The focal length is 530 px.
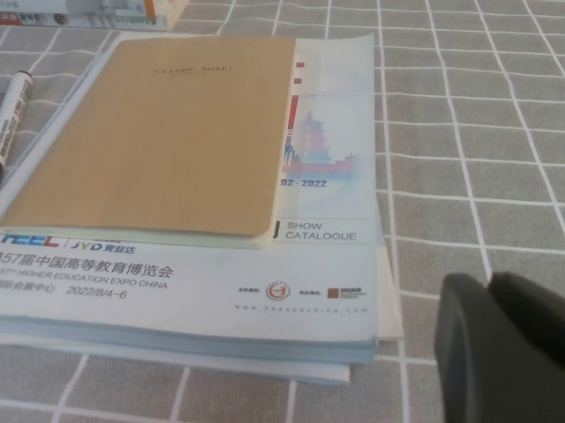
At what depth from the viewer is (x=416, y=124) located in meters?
0.375

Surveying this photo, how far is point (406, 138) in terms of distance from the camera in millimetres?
363

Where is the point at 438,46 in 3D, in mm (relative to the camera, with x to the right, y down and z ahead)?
(140, -147, 461)

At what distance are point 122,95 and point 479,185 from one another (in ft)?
0.781

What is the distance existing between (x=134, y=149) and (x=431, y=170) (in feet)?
0.600

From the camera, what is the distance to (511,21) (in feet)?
1.626

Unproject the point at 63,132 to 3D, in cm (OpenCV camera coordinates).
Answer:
(-13.2, -5.3, 33.5)

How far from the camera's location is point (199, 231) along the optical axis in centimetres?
26.4

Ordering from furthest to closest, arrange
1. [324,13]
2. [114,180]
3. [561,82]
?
[324,13], [561,82], [114,180]

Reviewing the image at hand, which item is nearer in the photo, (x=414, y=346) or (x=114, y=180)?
(x=414, y=346)

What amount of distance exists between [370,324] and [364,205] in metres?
0.078

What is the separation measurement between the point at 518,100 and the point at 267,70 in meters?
0.186

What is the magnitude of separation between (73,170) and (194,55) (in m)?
0.140

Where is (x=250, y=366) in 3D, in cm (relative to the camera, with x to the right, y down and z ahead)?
(-1.1, 6.6, 23.5)

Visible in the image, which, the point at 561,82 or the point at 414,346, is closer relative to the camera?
the point at 414,346

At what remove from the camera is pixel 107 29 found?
1.591 feet

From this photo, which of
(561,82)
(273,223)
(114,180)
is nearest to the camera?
(273,223)

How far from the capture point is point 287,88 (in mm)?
358

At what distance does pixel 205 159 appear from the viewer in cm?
30.5

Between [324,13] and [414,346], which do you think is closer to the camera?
[414,346]

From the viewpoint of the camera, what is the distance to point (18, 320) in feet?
0.794

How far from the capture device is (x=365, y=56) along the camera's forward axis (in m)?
0.406

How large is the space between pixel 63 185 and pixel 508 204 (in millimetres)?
254
